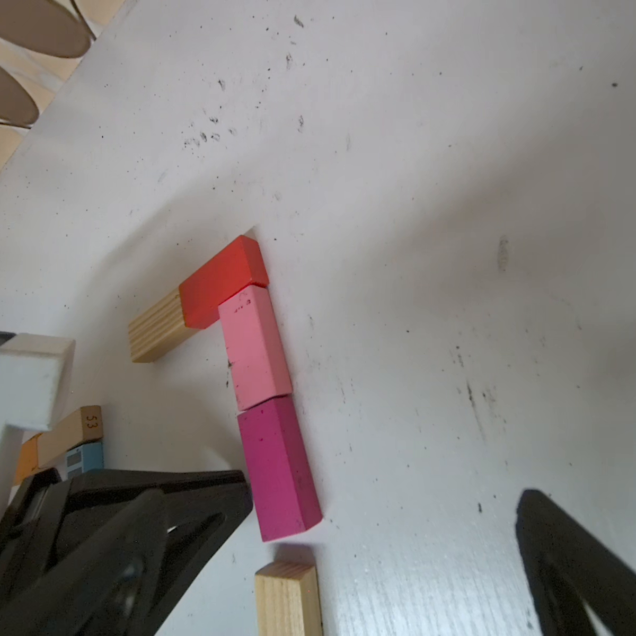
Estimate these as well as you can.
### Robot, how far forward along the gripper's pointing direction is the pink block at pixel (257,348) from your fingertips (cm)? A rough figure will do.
Around 11 cm forward.

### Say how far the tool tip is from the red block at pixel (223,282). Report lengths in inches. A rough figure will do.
It's 6 in.

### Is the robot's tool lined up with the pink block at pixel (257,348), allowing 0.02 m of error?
No

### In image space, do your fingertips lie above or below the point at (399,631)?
In the frame, the fingertips are above the point at (399,631).

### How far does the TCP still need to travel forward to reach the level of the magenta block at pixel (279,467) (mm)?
Around 67 mm forward.

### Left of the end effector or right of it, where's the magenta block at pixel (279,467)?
My answer: left.

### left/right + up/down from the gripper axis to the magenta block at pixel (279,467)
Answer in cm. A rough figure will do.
Move the gripper 3 cm left and 6 cm down.

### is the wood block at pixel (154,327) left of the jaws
Yes

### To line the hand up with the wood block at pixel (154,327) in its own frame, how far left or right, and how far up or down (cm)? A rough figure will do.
In gripper coordinates, pointing the fingers straight at the wood block at pixel (154,327) calls for a shift of 13 cm left and 3 cm down.

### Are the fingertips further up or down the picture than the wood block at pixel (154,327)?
The fingertips are further down in the picture.

